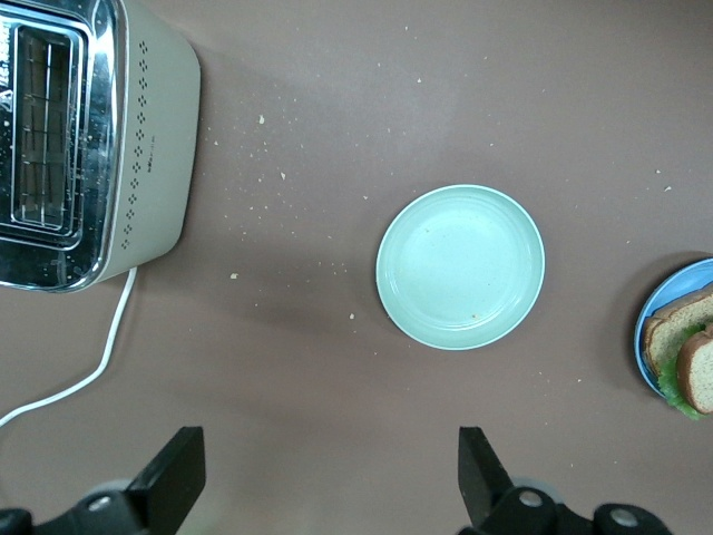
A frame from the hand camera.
Q: Say how the jaws should travel, in their own frame, to arrive at the toaster. Measure in millimetres. Roughly is fine.
A: Left: 174 millimeters, up: 185 millimeters, forward: 155 millimeters.
Q: Describe the move, relative to the hand, that would put the fingertips at the mint-green plate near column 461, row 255. Measure in millimetres. Roughly is fine.
A: Right: 131 millimeters, up: 51 millimeters, forward: 361 millimeters.
